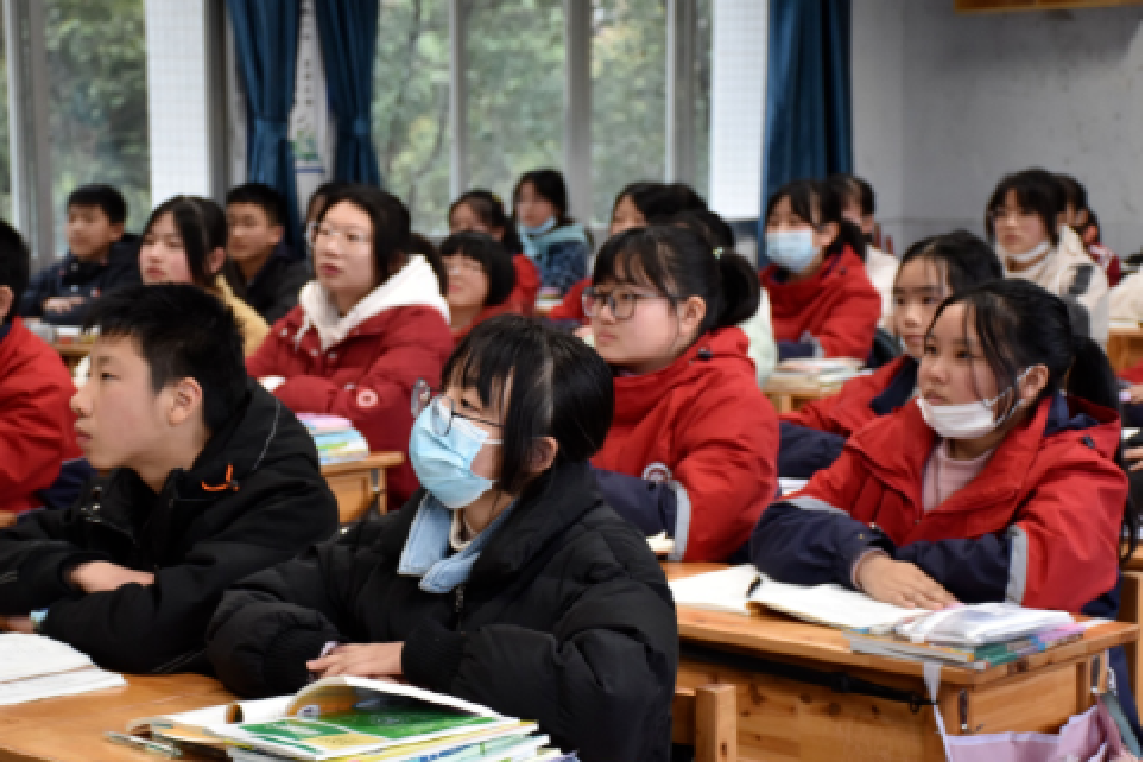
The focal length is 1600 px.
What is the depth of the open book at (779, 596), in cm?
238.7
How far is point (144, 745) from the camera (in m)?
1.663
